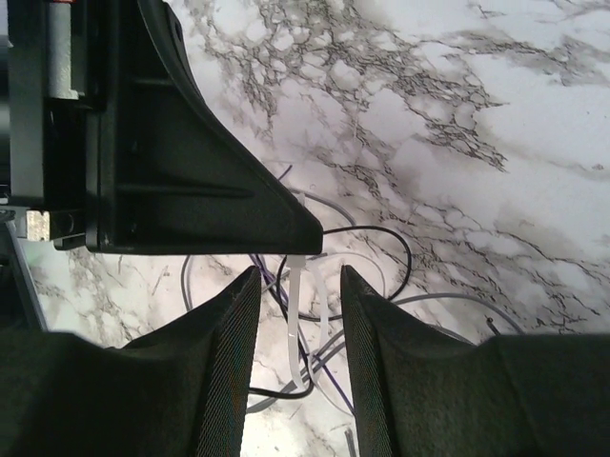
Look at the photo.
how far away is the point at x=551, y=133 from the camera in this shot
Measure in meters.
0.265 m

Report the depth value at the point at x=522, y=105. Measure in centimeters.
27.9 cm

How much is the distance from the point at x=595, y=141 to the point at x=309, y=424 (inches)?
10.8 in

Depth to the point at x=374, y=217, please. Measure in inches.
11.3 in

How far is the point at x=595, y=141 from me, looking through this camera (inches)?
10.0 in

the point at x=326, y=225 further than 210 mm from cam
yes

